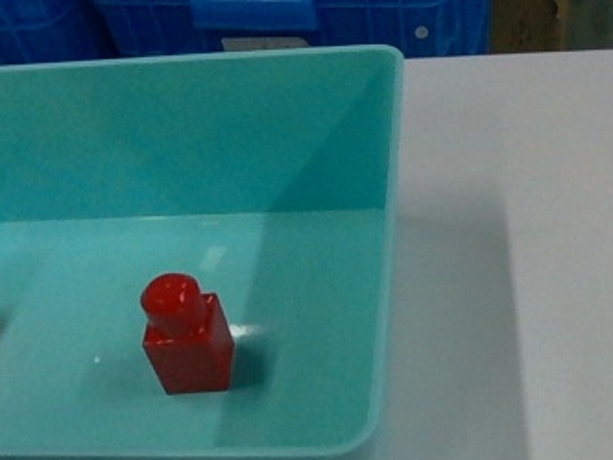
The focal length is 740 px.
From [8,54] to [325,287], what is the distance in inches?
17.49

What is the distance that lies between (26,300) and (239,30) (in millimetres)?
338

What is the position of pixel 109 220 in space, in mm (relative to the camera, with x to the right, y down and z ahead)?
(-115, -4, 455)

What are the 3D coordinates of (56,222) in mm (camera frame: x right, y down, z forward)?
(-148, -3, 461)

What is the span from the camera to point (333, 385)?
34.0 centimetres

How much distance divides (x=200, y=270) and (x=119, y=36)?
0.37m

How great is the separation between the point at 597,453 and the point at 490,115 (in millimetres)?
256

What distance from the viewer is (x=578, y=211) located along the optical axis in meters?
0.41

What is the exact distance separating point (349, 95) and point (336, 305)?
11.0 centimetres

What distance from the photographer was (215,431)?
0.33 metres

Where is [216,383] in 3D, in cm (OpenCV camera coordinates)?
(-4.2, 7.2, 34.4)

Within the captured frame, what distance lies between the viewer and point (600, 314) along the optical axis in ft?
1.16

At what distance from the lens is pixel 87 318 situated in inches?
15.53

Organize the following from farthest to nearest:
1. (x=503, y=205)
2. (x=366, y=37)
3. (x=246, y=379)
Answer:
1. (x=366, y=37)
2. (x=503, y=205)
3. (x=246, y=379)

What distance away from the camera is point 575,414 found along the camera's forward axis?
313 mm

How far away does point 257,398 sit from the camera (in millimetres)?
341

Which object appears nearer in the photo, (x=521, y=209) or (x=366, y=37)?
(x=521, y=209)

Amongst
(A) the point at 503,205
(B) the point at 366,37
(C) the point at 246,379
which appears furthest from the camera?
(B) the point at 366,37

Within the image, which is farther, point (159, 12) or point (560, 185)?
point (159, 12)

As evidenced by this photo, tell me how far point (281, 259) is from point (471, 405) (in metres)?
0.14

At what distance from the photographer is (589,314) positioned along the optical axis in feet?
1.17

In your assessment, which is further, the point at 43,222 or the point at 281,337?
the point at 43,222

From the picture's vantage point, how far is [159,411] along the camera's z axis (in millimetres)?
344
